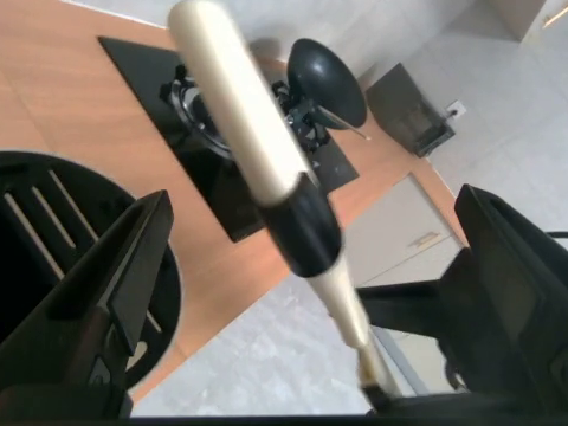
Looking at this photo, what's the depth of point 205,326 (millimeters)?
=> About 448 mm.
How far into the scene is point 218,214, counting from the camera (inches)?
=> About 22.1 in.
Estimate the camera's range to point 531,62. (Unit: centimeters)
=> About 145.0 cm.
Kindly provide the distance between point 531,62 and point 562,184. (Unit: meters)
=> About 0.491 m.
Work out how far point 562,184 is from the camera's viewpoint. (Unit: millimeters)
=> About 1473 mm.
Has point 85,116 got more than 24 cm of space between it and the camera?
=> Yes.
